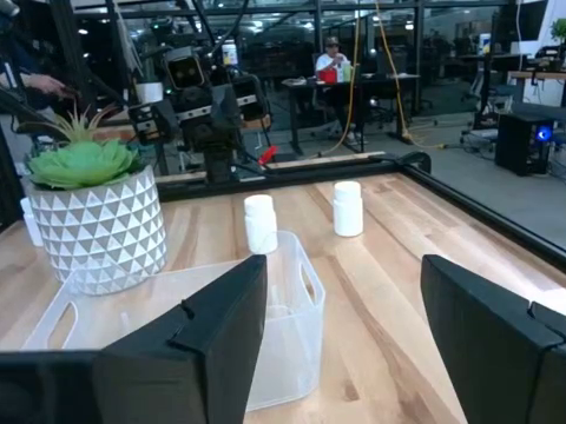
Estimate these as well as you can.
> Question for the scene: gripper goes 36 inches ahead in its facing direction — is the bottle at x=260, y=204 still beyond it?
no
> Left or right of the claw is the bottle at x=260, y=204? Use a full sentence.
With the gripper as reference, the bottle at x=260, y=204 sits to the left.
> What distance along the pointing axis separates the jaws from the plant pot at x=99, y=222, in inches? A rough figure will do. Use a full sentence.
The axial distance from the jaws to the plant pot at x=99, y=222 is 11 inches.
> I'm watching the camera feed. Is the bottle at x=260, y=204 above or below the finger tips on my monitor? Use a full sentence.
In the shot, the bottle at x=260, y=204 is above the finger tips.
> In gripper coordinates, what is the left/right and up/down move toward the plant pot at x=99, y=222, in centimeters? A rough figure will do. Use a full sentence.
In the gripper's frame, pointing the fingers straight at the plant pot at x=99, y=222 calls for a shift of 24 centimeters left and 10 centimeters down.
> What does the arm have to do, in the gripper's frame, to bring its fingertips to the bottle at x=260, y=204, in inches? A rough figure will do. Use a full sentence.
In the gripper's frame, the offset from the fingertips to the bottle at x=260, y=204 is 3 inches left, 4 inches down and 15 inches forward.
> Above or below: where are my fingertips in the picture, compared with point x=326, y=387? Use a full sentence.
The fingertips appear above point x=326, y=387 in the picture.
